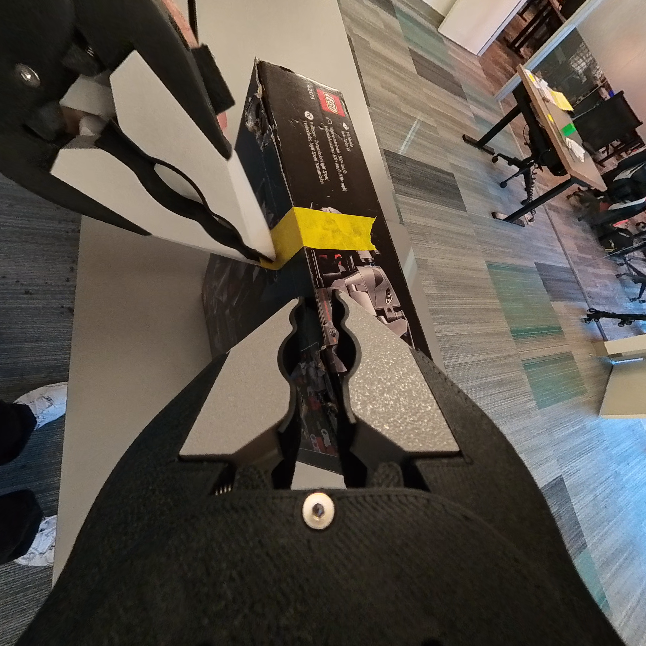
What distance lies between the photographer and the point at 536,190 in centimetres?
360.6

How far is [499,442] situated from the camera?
66 millimetres

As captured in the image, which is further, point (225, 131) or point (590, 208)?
point (590, 208)

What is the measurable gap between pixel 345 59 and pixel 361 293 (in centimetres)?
134.9

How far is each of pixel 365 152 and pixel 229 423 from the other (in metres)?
1.039

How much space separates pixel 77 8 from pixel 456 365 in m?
2.056

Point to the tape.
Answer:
(332,230)

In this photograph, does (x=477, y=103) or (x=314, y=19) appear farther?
(x=477, y=103)

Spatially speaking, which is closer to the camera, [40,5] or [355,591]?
[355,591]

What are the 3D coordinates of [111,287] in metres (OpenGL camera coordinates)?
(-0.339, 0.056, -0.434)

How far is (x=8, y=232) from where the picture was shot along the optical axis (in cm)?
99.7

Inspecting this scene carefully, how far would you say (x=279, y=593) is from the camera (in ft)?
0.135

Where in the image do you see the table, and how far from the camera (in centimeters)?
(122,314), 43.1 centimeters

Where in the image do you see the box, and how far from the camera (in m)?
[314,157], 0.175 m

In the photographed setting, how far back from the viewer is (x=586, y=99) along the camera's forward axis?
3.190 meters

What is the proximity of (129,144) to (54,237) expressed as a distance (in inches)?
53.76

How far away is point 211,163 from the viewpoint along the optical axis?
117 mm

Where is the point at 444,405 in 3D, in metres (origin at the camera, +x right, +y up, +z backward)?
(0.034, -0.023, -0.075)

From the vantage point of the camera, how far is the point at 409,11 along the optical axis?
3.560 m

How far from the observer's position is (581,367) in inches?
104.20
